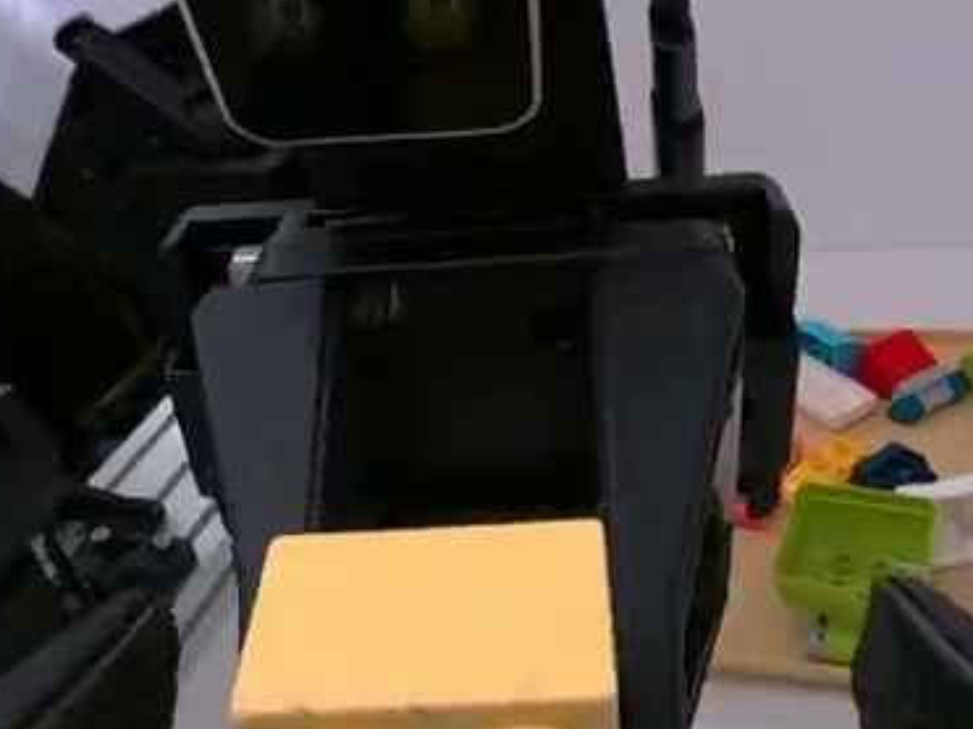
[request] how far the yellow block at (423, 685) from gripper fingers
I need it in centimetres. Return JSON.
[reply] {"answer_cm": 1.5}
